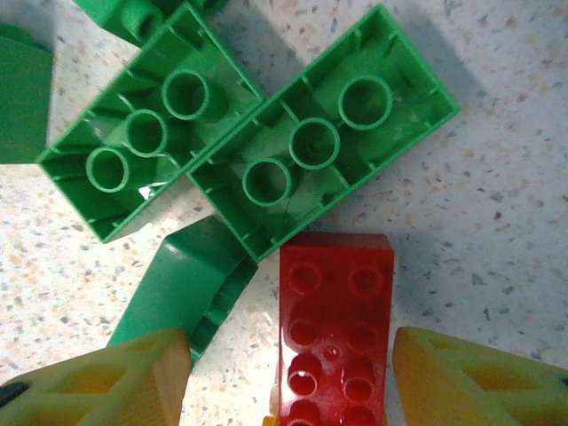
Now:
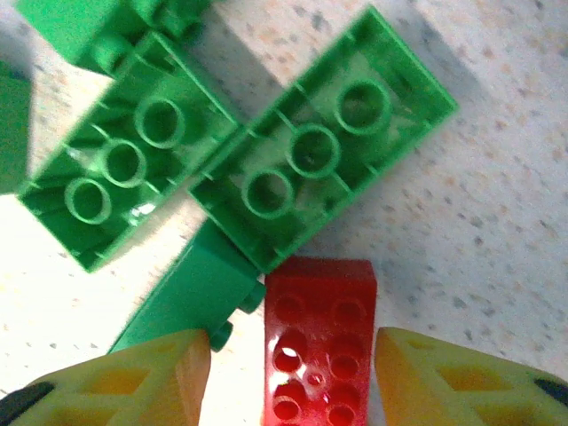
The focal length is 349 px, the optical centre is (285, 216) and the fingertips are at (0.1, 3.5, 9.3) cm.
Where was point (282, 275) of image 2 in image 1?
[297, 246]
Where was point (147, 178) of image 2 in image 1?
[168, 150]
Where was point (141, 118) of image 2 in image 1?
[167, 88]
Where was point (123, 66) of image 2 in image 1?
[152, 33]
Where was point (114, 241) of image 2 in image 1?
[129, 214]
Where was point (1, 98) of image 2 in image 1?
[24, 66]
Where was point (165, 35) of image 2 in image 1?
[194, 6]
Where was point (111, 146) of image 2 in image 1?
[134, 116]
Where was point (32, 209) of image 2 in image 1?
[51, 174]
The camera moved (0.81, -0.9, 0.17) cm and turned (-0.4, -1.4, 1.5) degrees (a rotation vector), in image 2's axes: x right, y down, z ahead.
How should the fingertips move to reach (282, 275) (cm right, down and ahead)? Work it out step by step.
Same point in image 1: (297, 246)
Lens distortion: small
With the camera's turn undone = (297, 246) rotated by (0.4, 1.4, -1.5) degrees = (306, 243)
Parallax in y = 243 - 275 = -32 px
Pixels from centre = 243 - 216 = 27 px
Depth = (focal length × move down - pixels from centre × move ahead) / parallax = (349 × (-0.9) - 27 × 0.17) / (-32) = (-314.1 - 4.59) / (-32) = -318.69 / (-32) = 10.0 cm
Right of the camera = (x - centre x) × depth / focal length = (282 - 285) × 10.0 / 349 = -0.1 cm
Down from the camera = (y - centre y) × depth / focal length = (275 - 216) × 10.0 / 349 = 1.7 cm
Offset = (right, down, depth) - fingertips = (-0.1, 1.7, 10.0) - (0.1, 3.5, 9.3) = (-0.2, -1.8, 0.7) cm
Is that point where the fingertips would close? maybe
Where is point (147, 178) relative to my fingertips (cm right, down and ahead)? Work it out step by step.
Same point in image 1: (168, 150)
Lens distortion: small
With the camera's turn undone = (168, 150) rotated by (0.4, 1.4, -1.5) degrees = (176, 151)
Parallax in x = 176 - 147 = 29 px
Pixels from centre = 176 - 285 = -109 px
Depth = (focal length × move right - pixels from centre × move ahead) / parallax = (349 × 0.81 - (-109) × 0.17) / 29 = (282.69 - (-18.53)) / 29 = 301.22 / 29 = 10.4 cm
Right of the camera = (x - centre x) × depth / focal length = (147 - 285) × 10.4 / 349 = -4.1 cm
Down from the camera = (y - centre y) × depth / focal length = (178 - 216) × 10.4 / 349 = -1.1 cm
Offset = (right, down, depth) - fingertips = (-4.1, -1.1, 10.4) - (0.1, 3.5, 9.3) = (-4.2, -4.6, 1.1) cm
Is that point where the fingertips would close? no
